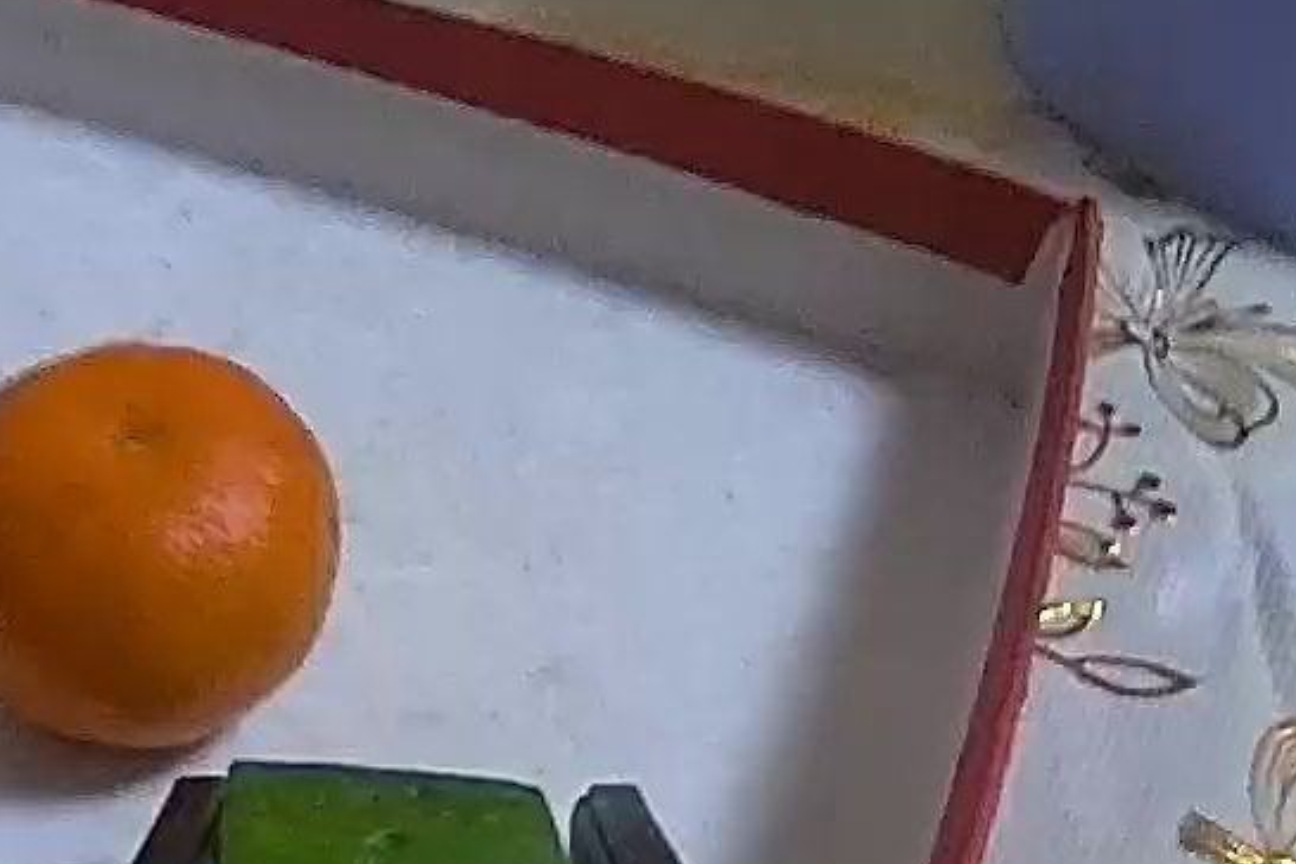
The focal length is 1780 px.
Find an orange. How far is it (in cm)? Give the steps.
Location: (131, 518)
Endpoints: (99, 745), (166, 344)
Span in the image = √((166 − 99)² + (745 − 344)²) = 407 px
Physical span ≈ 4.2 cm
Depth = focal length × physical span / span in the image = 1780 × 4.2 / 407 = 18.4 cm
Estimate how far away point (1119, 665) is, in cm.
21.2
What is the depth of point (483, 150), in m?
0.27
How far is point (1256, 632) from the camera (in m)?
0.22
